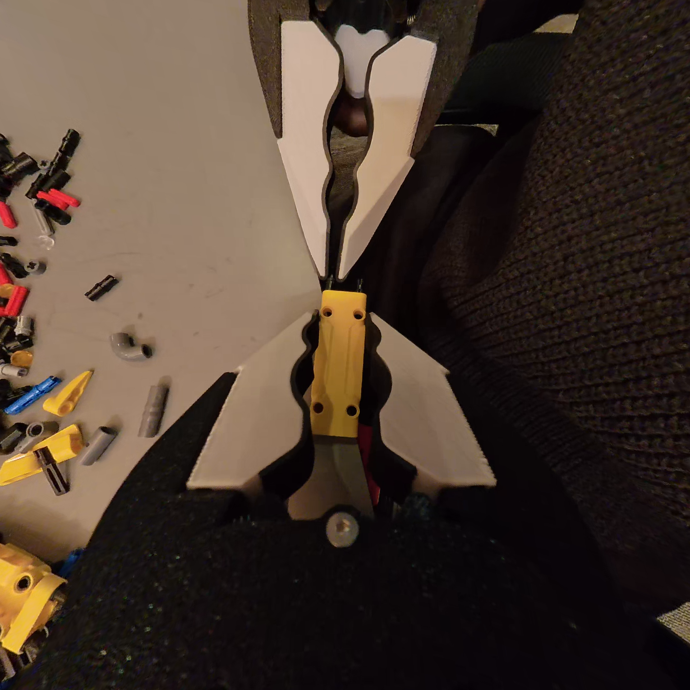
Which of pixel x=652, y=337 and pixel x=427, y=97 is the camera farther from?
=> pixel x=427, y=97
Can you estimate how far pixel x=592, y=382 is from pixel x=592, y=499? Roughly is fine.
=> 7 centimeters
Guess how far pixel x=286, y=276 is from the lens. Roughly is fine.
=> 16 centimeters
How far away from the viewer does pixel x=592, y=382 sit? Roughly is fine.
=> 10 centimeters
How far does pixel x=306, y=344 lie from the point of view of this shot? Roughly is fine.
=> 11 centimeters
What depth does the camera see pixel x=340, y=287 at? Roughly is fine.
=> 17 centimeters
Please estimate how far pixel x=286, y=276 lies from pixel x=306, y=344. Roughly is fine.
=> 7 centimeters
